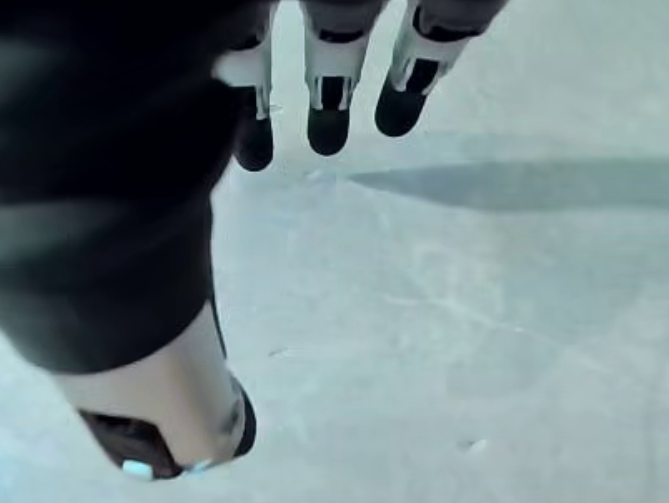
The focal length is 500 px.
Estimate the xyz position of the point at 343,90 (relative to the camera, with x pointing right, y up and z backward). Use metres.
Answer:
(0.003, 0.053, -0.170)

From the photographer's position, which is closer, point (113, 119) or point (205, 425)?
point (113, 119)

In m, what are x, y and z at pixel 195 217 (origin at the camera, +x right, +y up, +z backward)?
(-0.019, 0.005, -0.067)

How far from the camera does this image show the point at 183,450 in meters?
0.101

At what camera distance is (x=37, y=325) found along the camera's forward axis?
66 mm

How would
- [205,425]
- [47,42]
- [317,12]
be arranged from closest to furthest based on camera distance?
[47,42], [205,425], [317,12]

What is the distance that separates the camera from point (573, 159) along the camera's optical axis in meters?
0.325

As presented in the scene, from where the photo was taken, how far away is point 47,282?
6.0 cm

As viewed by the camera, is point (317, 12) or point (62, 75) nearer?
point (62, 75)

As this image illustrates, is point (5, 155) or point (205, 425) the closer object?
point (5, 155)

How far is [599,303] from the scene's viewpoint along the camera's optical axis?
0.315 meters

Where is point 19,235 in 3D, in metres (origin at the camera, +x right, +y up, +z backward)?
(-0.037, 0.002, -0.055)

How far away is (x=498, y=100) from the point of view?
1.063 feet

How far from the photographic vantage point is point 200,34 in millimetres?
55

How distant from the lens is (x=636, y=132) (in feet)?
1.082

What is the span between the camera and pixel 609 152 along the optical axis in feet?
1.073

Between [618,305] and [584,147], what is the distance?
96 millimetres

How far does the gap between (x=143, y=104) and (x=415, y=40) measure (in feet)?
0.331

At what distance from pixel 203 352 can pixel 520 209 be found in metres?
0.266

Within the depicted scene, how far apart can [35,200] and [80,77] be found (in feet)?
0.050

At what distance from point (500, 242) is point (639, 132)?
109mm

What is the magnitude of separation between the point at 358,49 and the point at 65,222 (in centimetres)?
11.7

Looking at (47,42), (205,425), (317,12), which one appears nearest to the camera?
(47,42)
